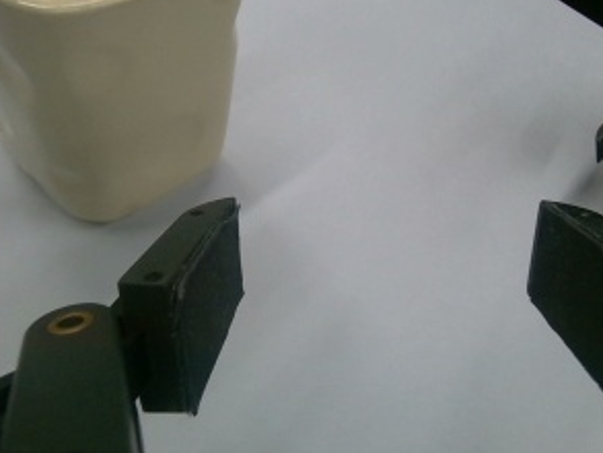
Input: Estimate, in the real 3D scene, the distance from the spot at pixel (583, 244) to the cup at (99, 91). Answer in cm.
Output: About 13.7 centimeters apart.
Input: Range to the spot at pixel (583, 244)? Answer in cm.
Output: It's 8.2 centimeters away.
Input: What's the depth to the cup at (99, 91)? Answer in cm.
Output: Maybe 14.0 centimeters.
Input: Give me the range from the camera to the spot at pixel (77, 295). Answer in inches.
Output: Looks like 7.4 inches.
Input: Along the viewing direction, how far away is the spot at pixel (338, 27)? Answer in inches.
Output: Roughly 12.9 inches from the viewpoint.
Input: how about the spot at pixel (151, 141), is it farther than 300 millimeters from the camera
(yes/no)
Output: no
